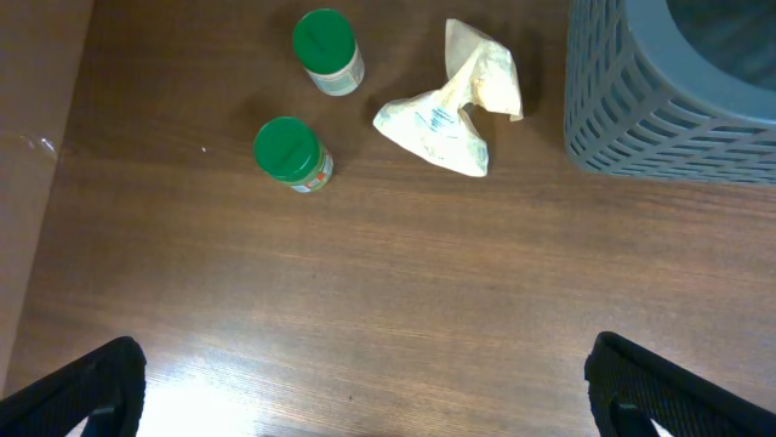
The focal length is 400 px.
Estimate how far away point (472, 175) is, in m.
0.452
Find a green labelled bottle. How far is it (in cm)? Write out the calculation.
Location: (292, 155)
Endpoints: (263, 126), (322, 185)
Apparent size = √((322 − 263)² + (185 − 126)²) = 83 px
Real size ≈ 9.1 cm
Depth = focal length × real size ÷ apparent size = 400 × 9.1 ÷ 83 = 43.9 cm
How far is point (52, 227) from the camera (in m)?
0.535
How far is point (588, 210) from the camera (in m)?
0.443
